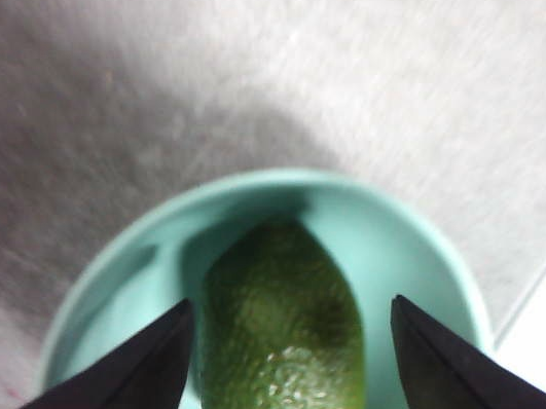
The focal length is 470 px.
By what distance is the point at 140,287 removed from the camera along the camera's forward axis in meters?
0.152

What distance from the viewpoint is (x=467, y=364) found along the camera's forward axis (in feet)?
0.280

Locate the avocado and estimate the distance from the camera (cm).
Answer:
(280, 346), 12.0 cm

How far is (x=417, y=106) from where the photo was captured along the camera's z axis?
0.185m

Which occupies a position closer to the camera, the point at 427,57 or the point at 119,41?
the point at 119,41

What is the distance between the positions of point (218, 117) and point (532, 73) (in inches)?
5.25

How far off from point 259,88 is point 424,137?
69 millimetres

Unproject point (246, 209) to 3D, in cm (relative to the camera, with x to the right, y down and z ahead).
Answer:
(-0.9, 0.1, 15.0)

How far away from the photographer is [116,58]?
0.162 m

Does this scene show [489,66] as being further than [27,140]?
Yes

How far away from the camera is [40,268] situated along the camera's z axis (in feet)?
0.537

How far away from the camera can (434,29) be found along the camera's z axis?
183mm

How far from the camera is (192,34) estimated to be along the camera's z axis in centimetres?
16.6

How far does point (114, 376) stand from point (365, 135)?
0.424ft

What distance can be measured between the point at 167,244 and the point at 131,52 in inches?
2.68

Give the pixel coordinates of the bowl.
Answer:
(410, 261)

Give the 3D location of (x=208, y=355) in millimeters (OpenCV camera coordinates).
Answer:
(-17, 41, 128)

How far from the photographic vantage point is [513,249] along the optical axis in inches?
7.80

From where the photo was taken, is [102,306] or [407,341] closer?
[407,341]
